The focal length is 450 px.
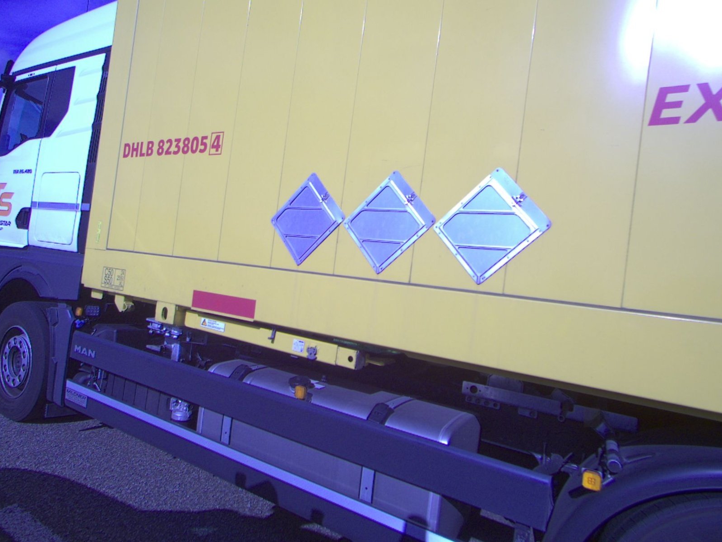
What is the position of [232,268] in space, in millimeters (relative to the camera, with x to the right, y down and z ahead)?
(-735, -15, 2501)

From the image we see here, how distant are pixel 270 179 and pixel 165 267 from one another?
942 millimetres

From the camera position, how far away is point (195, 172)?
2702 mm

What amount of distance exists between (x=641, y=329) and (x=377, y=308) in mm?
1013

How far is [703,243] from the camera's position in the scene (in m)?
1.57

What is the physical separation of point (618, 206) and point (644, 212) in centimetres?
8

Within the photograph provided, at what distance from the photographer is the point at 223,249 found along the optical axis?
256cm

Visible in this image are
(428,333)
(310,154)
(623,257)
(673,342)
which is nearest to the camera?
(673,342)

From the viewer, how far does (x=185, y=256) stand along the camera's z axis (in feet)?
8.86

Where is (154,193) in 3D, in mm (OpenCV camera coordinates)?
(-1360, -490, 2860)

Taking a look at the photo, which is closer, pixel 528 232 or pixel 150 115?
pixel 528 232

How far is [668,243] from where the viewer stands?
1620 mm

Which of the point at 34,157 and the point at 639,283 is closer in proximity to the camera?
the point at 639,283

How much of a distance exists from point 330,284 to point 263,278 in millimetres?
428

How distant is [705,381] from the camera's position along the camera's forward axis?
1.51 m

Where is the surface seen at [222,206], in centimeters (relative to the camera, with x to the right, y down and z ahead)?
(-82, -36, 259)

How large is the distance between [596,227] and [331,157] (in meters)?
1.22

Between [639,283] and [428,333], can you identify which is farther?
[428,333]

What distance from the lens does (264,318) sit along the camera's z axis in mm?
2356

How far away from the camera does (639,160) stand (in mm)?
1658

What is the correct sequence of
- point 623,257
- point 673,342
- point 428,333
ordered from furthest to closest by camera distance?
1. point 428,333
2. point 623,257
3. point 673,342

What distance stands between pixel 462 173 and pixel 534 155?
0.29 meters

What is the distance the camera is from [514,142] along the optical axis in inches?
72.9
